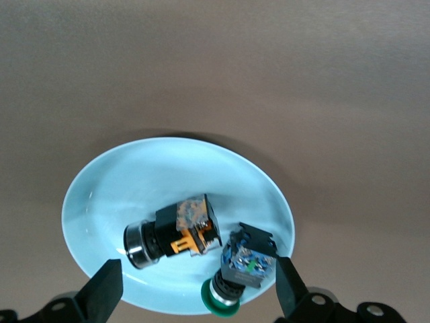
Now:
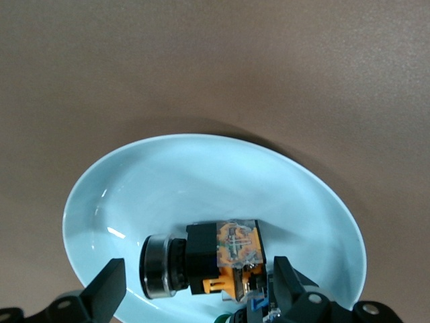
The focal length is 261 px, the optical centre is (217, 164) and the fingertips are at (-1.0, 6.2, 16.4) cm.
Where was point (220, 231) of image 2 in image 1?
[179, 207]
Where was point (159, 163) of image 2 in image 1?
[124, 166]
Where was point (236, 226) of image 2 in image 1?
[191, 201]
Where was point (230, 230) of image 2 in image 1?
[187, 205]
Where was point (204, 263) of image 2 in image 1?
[168, 231]
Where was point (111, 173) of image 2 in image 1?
[92, 180]
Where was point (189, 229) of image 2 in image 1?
[157, 213]
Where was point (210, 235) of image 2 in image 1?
[172, 212]
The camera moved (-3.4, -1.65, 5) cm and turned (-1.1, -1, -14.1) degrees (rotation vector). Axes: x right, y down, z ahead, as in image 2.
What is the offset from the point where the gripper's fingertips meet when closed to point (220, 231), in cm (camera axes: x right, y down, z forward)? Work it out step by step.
In image 1: (179, 207)
Lens distortion: small
With the camera's turn undone = (179, 207) rotated by (1.1, 1, 14.1) degrees = (175, 192)
Disparity in x = 175 - 220 = -45 px
Pixels from centre = 175 - 217 = -42 px
Depth = (focal length × move right - pixels from centre × move ahead) / disparity = (261 × (-3.4) - (-42) × 5) / (-45) = (-887.4 - (-210)) / (-45) = -677.4 / (-45) = 15.1 cm
Right of the camera = (x - centre x) × depth / focal length = (220 - 217) × 15.1 / 261 = 0.2 cm
Down from the camera = (y - centre y) × depth / focal length = (231 - 164) × 15.1 / 261 = 3.9 cm
From the fingertips = (right, down, depth) - fingertips = (0.2, 3.9, 15.1) - (-1.0, 6.2, 16.4) = (1.2, -2.3, -1.3) cm
Between the fingers? no
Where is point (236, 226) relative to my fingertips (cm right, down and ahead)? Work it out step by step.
In image 1: (191, 201)
Lens distortion: small
With the camera's turn undone = (191, 201) rotated by (1.1, 1, 14.1) degrees = (188, 189)
Disparity in x = 188 - 236 = -48 px
Pixels from centre = 188 - 217 = -29 px
Depth = (focal length × move right - pixels from centre × move ahead) / disparity = (261 × (-3.4) - (-29) × 5) / (-48) = (-887.4 - (-145)) / (-48) = -742.4 / (-48) = 15.5 cm
Right of the camera = (x - centre x) × depth / focal length = (236 - 217) × 15.5 / 261 = 1.1 cm
Down from the camera = (y - centre y) × depth / focal length = (226 - 164) × 15.5 / 261 = 3.7 cm
From the fingertips = (right, down, depth) - fingertips = (1.1, 3.7, 15.5) - (-1.0, 6.2, 16.4) = (2.1, -2.5, -0.9) cm
Between the fingers? no
